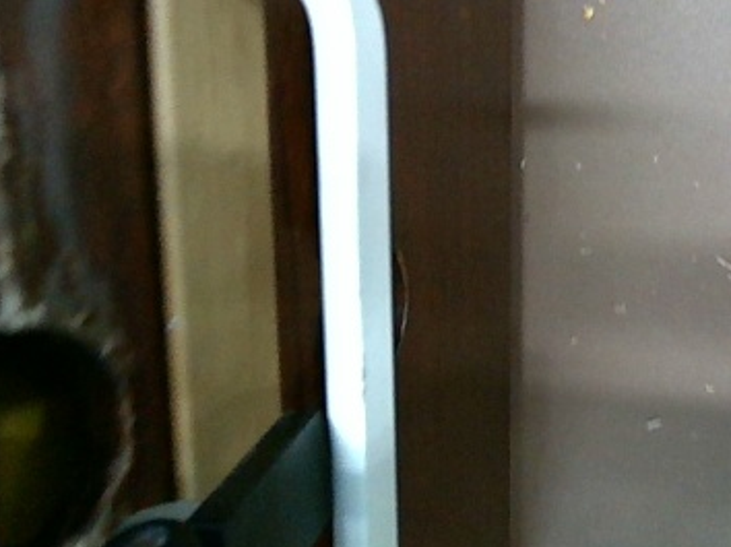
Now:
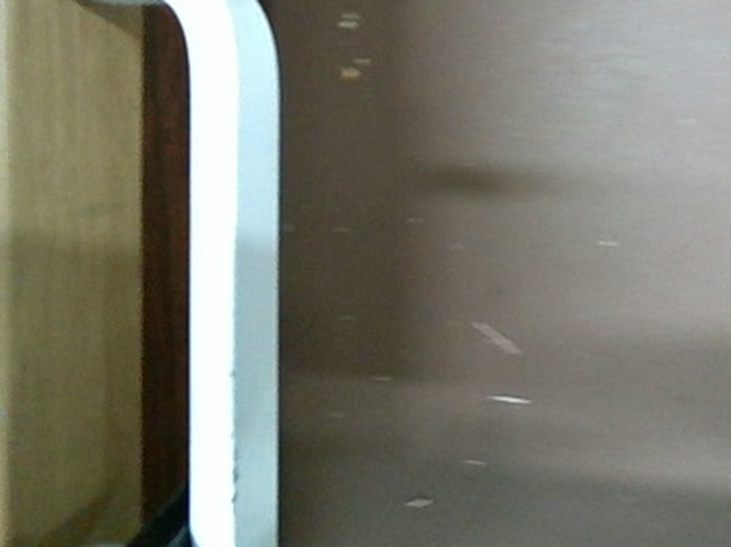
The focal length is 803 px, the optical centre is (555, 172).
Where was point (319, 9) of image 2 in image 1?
out of view
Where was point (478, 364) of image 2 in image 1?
[715, 296]
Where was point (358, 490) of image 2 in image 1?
[592, 408]
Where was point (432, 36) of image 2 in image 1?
out of view
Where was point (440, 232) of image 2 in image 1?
[682, 170]
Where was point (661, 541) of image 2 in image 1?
out of view
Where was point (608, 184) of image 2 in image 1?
out of view
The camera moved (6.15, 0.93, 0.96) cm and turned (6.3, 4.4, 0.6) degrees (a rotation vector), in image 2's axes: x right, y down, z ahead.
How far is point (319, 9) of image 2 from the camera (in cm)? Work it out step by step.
In image 1: out of view, so can't triangulate
Estimated depth ≈ 27.7 cm
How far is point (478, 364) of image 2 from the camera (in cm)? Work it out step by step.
In image 1: (715, 296)
Lens distortion: small
Corrected for the turn = (715, 296) rotated by (-6.3, -4.4, -0.6) degrees = (656, 385)
Shift in x = 656 - 478 = 178 px
Pixels from centre = 656 - 555 = 101 px
Depth = (focal length × move right - pixels from centre × move ahead) / shift = (803 × 6.15 - 101 × 0.96) / 178 = (4938.45 - 96.96) / 178 = 4841.49 / 178 = 27.2 cm
